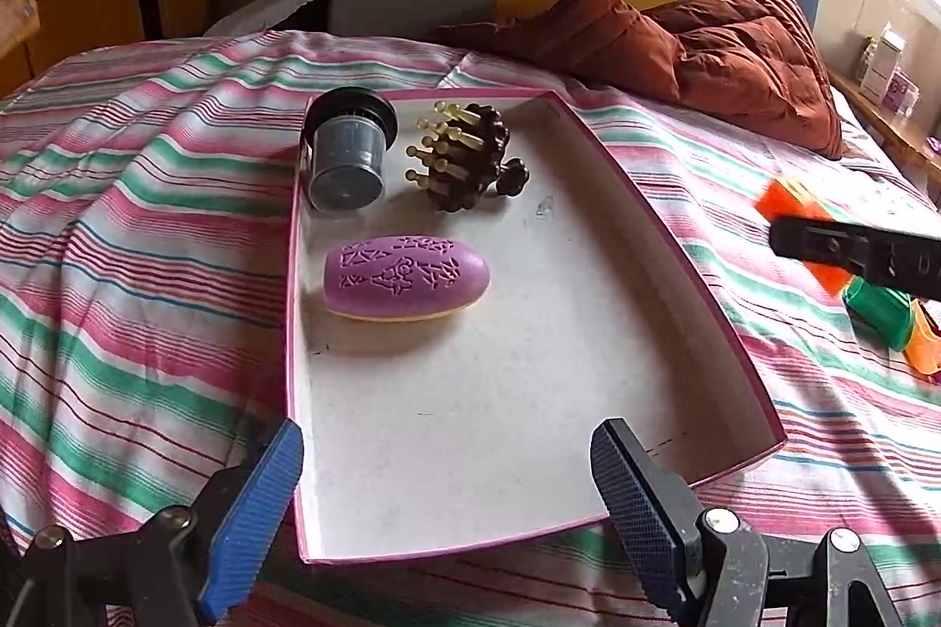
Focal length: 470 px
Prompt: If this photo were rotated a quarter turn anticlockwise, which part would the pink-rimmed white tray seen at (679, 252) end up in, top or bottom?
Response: top

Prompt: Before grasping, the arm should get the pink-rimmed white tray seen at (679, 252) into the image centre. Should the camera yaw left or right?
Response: right

